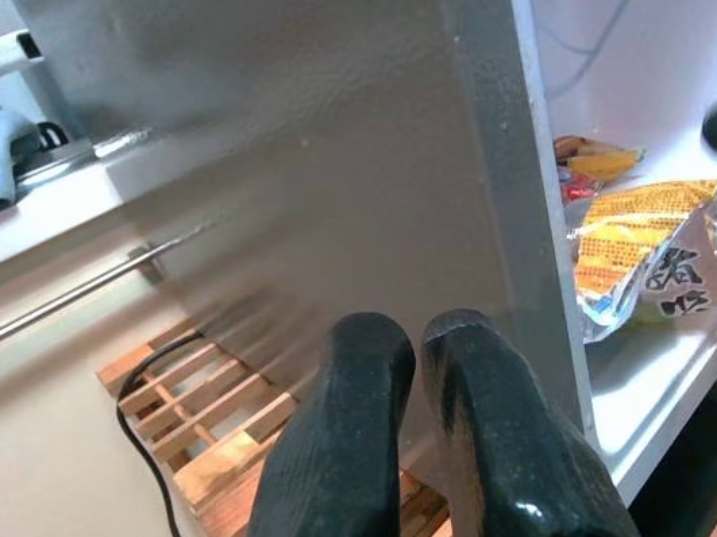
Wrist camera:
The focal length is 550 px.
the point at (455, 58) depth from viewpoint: 132 mm.
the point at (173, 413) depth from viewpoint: 437 mm.
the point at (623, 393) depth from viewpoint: 253 mm.
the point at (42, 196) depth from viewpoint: 443 mm.
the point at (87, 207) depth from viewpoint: 467 mm.
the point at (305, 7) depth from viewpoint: 158 mm.
